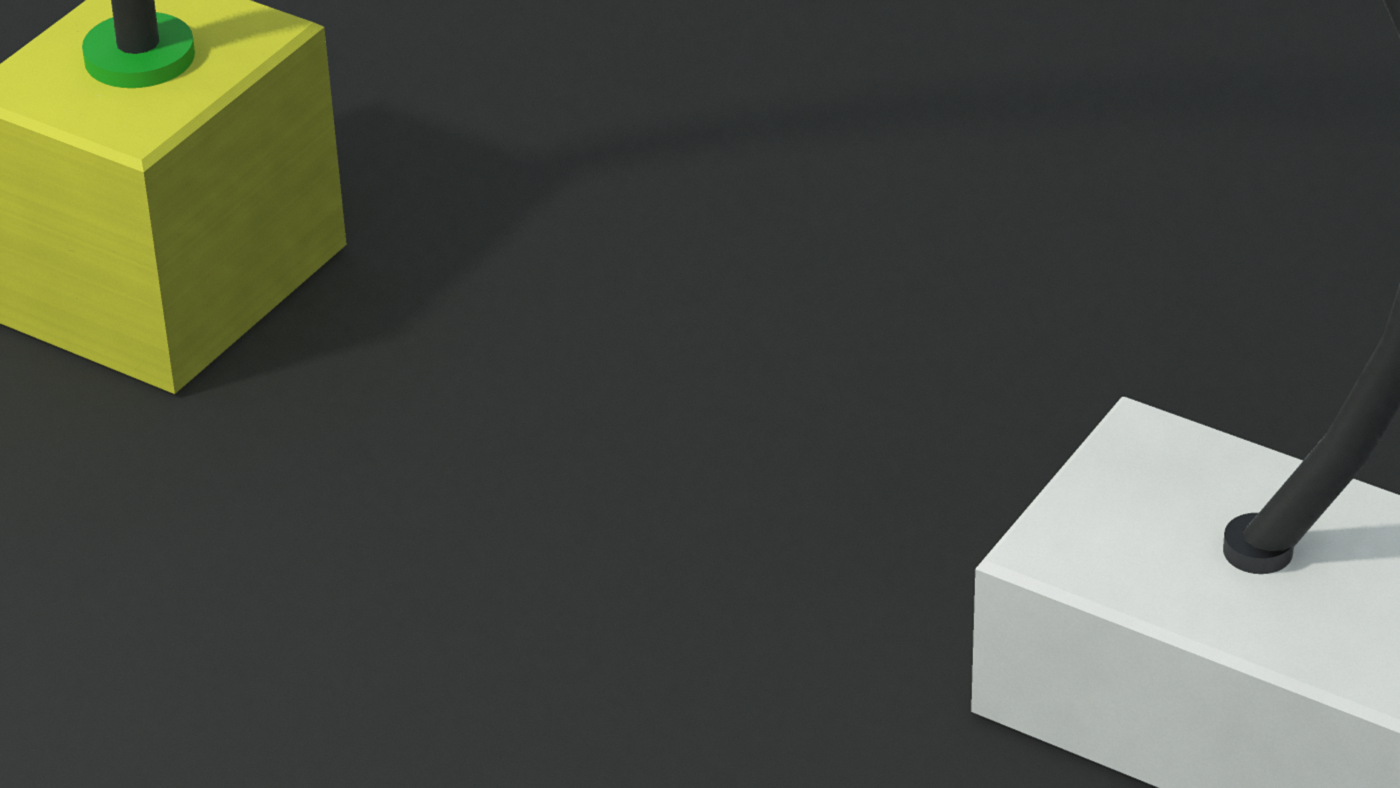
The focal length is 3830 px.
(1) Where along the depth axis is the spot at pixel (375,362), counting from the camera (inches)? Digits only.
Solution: 42
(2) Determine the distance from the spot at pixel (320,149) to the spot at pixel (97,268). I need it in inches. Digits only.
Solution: 3
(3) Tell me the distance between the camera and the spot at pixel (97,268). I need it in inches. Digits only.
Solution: 41
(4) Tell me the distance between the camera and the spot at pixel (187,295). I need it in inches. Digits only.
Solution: 41
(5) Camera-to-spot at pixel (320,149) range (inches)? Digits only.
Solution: 42
